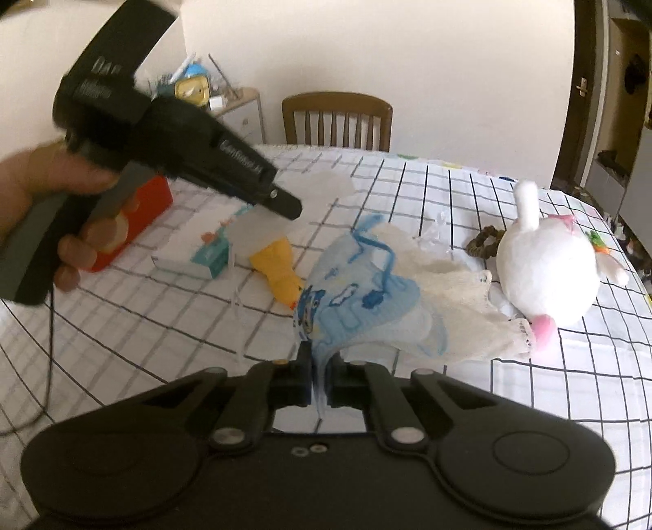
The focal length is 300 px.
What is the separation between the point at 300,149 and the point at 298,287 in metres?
0.39

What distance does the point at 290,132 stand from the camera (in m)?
1.14

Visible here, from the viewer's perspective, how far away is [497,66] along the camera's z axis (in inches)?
30.34

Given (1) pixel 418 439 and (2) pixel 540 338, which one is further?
(2) pixel 540 338

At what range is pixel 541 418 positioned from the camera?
5.3 cm

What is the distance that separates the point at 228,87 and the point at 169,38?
0.40m

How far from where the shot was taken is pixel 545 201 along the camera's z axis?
0.39 m

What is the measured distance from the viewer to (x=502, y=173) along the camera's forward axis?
104.9 cm

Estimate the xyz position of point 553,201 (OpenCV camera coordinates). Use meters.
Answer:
(0.400, -0.132, 0.395)

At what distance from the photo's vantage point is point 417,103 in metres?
0.99

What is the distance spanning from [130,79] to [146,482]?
16.0 centimetres

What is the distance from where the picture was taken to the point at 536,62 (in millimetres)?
690

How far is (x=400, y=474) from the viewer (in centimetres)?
4.5

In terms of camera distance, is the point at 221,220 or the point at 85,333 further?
the point at 221,220

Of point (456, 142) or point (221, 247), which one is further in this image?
point (456, 142)

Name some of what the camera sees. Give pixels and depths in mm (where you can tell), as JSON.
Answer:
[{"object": "blue mask", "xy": [358, 301]}, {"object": "plush", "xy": [545, 269], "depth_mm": 194}, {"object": "yellow cloth", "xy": [279, 269], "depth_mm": 275}, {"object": "gauze cloth", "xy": [460, 301], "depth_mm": 223}, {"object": "box", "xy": [200, 249], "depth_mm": 298}]

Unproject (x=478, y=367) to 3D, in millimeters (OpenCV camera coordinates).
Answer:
(121, 69, 203)

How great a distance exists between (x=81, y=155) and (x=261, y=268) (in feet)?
0.64
